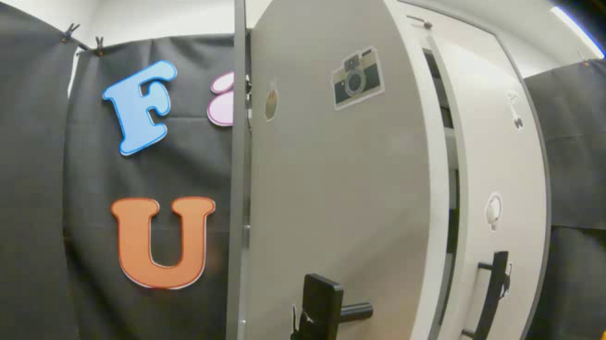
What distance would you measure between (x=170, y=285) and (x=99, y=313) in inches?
11.01

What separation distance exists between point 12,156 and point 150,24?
779 mm

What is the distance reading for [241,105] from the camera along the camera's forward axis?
0.364 m

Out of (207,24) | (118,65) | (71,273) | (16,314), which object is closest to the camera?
(16,314)

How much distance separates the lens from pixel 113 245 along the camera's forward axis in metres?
0.705

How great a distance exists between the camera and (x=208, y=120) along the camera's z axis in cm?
87.0

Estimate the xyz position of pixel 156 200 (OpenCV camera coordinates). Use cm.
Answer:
(-41.9, 8.8, 77.4)

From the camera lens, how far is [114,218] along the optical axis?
28.57 inches

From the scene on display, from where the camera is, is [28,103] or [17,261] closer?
[17,261]

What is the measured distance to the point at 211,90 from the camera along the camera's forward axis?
0.901 m

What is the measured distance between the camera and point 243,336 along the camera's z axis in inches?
13.17

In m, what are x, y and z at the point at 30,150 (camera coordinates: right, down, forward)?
(-0.719, -0.119, 0.558)

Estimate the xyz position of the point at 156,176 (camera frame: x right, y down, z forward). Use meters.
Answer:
(-0.422, 0.007, 0.791)

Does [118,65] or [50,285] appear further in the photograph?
[118,65]

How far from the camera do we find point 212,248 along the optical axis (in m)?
0.773

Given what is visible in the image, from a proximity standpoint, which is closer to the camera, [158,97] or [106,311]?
[106,311]

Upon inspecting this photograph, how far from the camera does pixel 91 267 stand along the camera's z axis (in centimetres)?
66.8

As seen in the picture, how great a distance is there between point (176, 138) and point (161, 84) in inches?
9.07

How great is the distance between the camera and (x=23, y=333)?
1.263 feet

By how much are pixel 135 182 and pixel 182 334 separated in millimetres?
556

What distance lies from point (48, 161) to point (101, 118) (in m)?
0.239

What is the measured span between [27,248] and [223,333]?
64.9cm

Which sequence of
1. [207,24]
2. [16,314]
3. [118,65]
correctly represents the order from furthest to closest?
[207,24] > [118,65] > [16,314]
